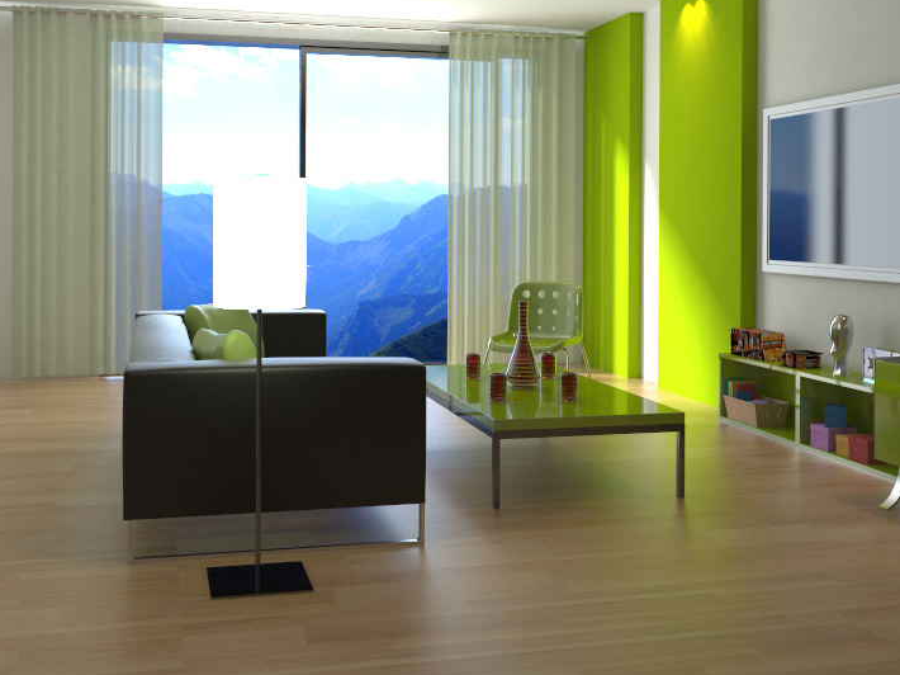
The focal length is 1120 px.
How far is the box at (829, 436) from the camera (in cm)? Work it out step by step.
Opposite edges: (810, 427), (857, 432)
True span ≈ 23.4 cm
Apparent span = √((857 − 810)² + (432 − 427)²) = 47 px
Depth = focal length × true span ÷ apparent span = 1120 × 23.4 ÷ 47 = 557.6 cm
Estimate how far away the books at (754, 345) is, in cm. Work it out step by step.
Opposite edges: (731, 340), (785, 347)
True span ≈ 30.0 cm
Apparent span = √((785 − 731)² + (347 − 340)²) = 54 px
Depth = focal length × true span ÷ apparent span = 1120 × 30.0 ÷ 54 = 622.2 cm
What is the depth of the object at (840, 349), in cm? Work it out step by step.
Opposite edges: (842, 314), (842, 376)
True span ≈ 30.5 cm
Apparent span = 376 − 314 = 62 px
Depth = focal length × true span ÷ apparent span = 1120 × 30.5 ÷ 62 = 551.0 cm
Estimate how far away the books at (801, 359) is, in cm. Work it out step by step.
Opposite edges: (782, 359), (821, 359)
True span ≈ 19.9 cm
Apparent span = 821 − 782 = 39 px
Depth = focal length × true span ÷ apparent span = 1120 × 19.9 ÷ 39 = 571.5 cm
